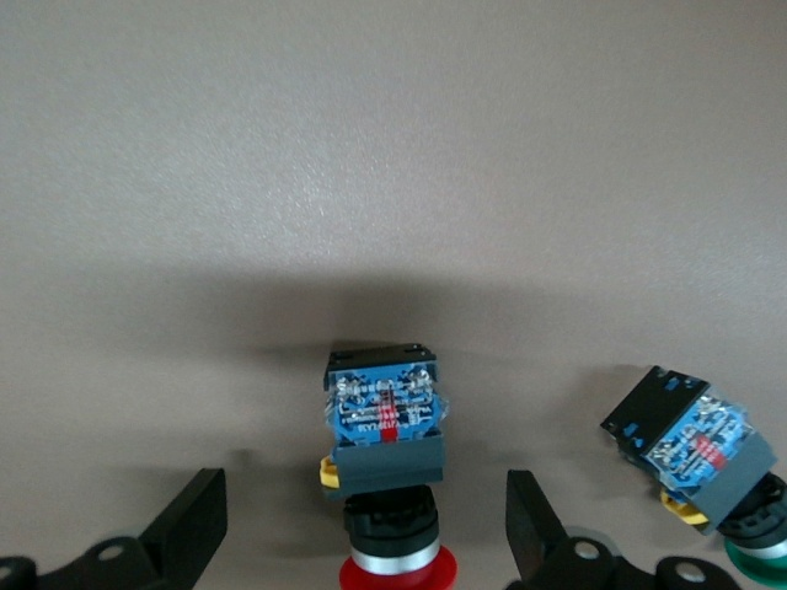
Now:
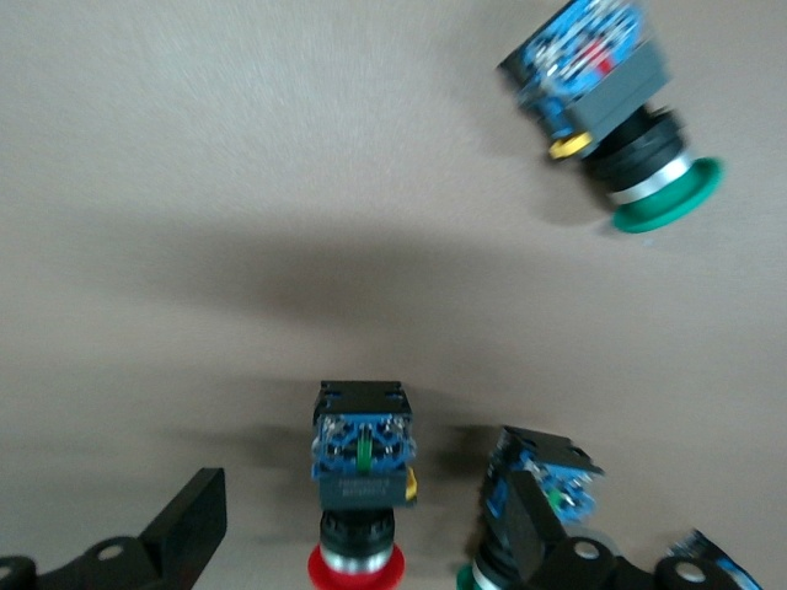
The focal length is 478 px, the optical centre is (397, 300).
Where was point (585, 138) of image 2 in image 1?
[704, 517]
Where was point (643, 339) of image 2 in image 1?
out of view
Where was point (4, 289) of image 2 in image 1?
out of view
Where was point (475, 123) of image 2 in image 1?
[584, 477]
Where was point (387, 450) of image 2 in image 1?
moved
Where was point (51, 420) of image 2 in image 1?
out of view
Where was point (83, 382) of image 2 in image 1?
out of view
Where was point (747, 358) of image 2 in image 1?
out of view
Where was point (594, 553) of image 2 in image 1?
on the gripper
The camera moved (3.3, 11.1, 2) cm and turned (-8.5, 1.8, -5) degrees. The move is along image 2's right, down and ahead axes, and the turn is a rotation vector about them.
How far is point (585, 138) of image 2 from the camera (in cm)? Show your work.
Same point in image 1: (704, 517)
Lens distortion: small
With the camera's turn undone = (704, 517) rotated by (8.5, -1.8, 5) degrees = (651, 456)
Disparity in y = 456 - 138 = 318 px
Pixels from centre = 456 - 300 = 156 px
Depth = (focal length · move down - pixels from centre · move ahead) / disparity = (478 · 11.1 - 156 · 2) / 318 = (5305.8 - 312) / 318 = 4993.8 / 318 = 15.7 cm
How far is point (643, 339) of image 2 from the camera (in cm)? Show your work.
Same point in image 1: out of view, so can't triangulate
Depth ≈ 20.6 cm
